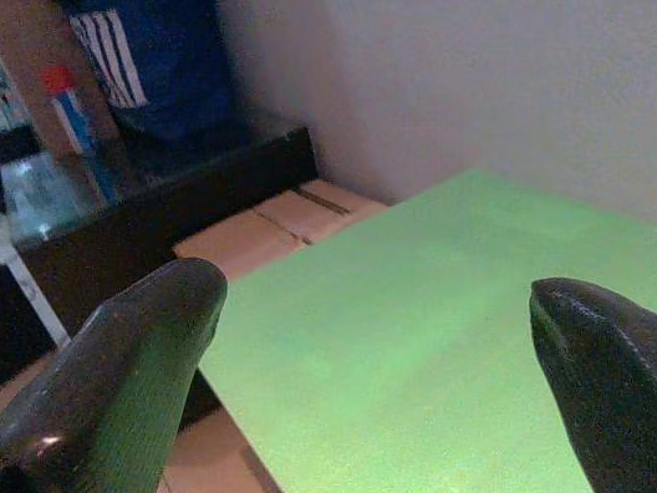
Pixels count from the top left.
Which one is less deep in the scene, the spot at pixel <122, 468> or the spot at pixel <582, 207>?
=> spot at pixel <122, 468>
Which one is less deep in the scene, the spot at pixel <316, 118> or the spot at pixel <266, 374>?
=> spot at pixel <266, 374>
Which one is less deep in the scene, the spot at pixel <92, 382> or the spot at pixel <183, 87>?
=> spot at pixel <92, 382>
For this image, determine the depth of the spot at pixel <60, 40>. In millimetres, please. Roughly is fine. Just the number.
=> 929
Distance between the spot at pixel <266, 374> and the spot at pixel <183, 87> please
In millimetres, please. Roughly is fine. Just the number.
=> 723
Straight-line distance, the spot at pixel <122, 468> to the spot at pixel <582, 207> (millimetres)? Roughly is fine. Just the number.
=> 572
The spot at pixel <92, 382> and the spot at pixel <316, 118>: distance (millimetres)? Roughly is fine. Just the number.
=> 867
